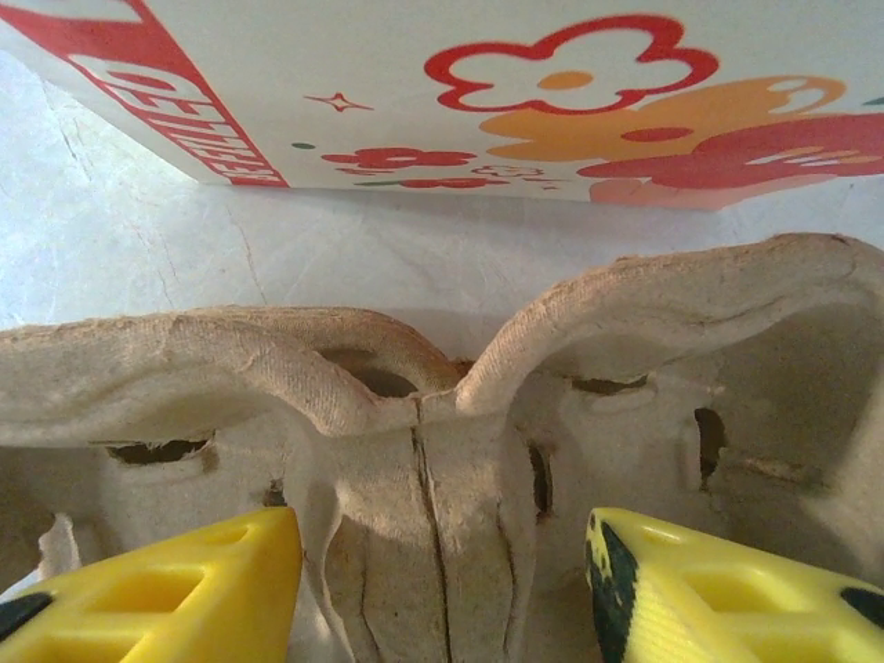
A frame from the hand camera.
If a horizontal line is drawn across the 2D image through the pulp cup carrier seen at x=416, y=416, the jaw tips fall below it.
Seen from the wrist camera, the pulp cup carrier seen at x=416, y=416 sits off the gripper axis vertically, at 0.022 m up.
